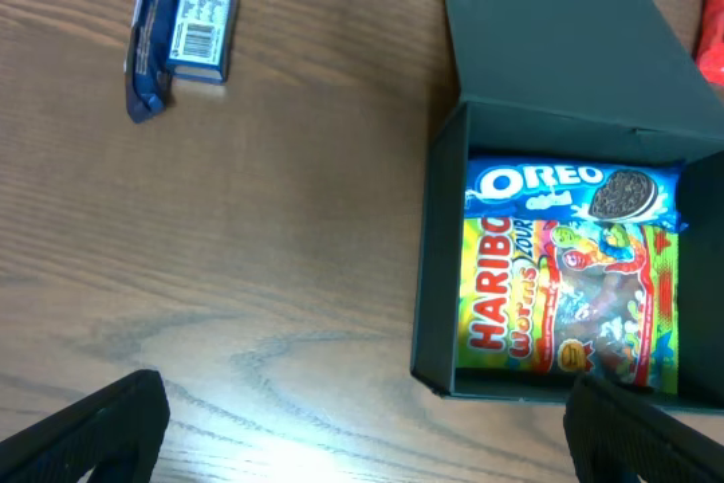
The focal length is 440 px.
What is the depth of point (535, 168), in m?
0.30
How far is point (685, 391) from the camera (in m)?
0.32
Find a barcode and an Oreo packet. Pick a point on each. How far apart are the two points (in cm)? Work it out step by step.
Barcode: pixel (200, 32), depth ≈ 31.4 cm
Oreo packet: pixel (530, 188), depth ≈ 30.6 cm
Offset in the image plane ≈ 26.2 cm
Depth offset = 31.4 - 30.6 = 0.8 cm
Total distance = √(offset in the image plane² + depth offset²) = √(26.2² + 0.8²) = 26.2 cm
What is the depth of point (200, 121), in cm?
32.9
